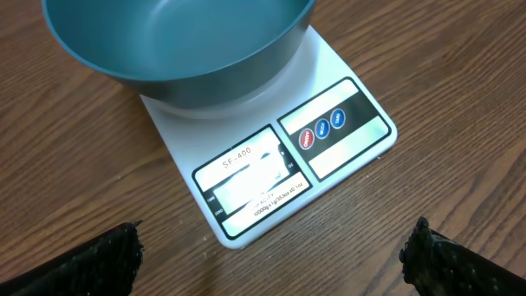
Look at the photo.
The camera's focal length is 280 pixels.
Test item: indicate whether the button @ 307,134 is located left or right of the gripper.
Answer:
right
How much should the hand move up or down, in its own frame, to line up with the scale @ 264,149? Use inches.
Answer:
down 1 inch
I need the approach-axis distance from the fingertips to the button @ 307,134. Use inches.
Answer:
approximately 5 inches
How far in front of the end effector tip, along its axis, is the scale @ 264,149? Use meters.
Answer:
approximately 0.11 meters
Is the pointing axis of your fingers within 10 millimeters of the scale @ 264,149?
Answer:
nope
